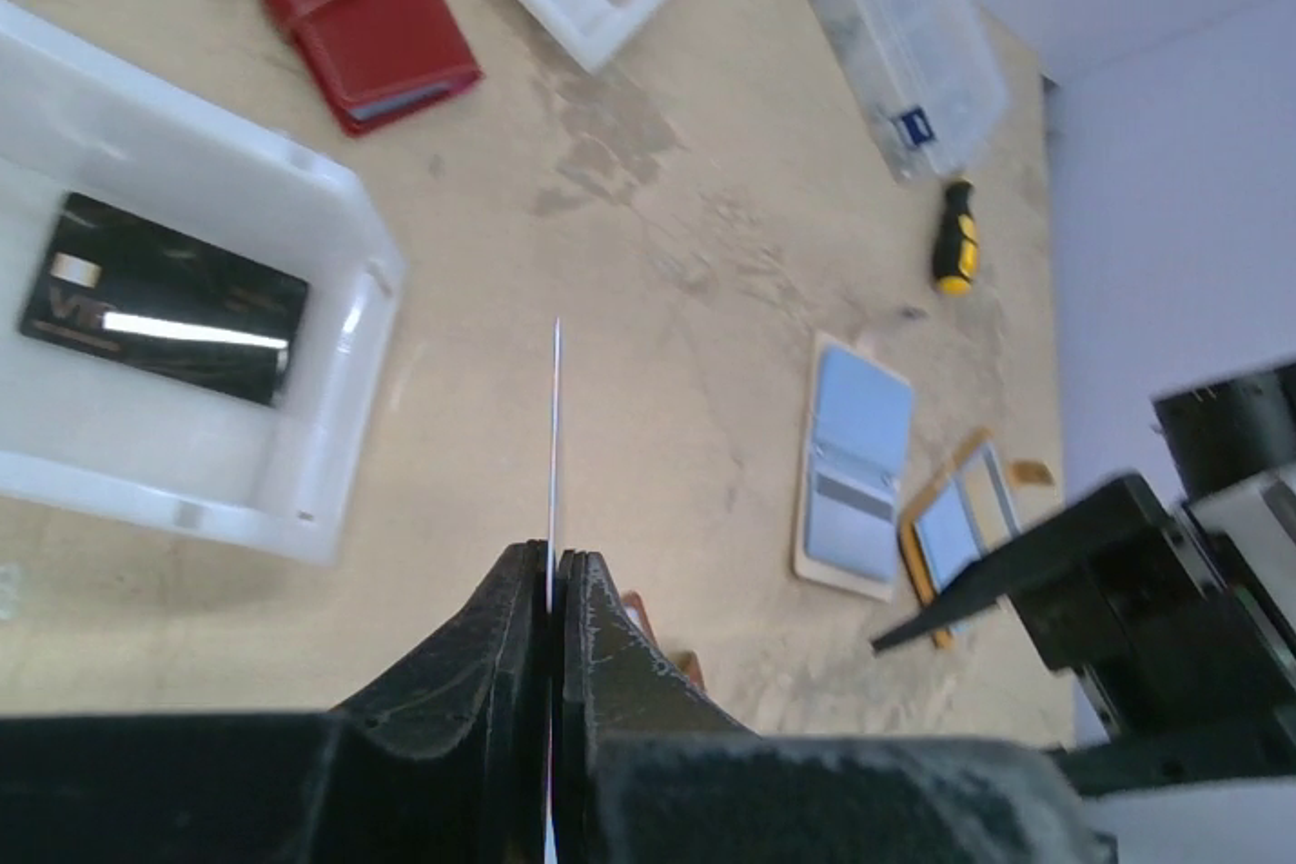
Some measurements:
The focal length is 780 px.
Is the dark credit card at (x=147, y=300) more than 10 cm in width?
no
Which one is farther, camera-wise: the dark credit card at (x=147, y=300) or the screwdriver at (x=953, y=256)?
screwdriver
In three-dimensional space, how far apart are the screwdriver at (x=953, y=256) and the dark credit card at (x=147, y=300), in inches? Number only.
21.1
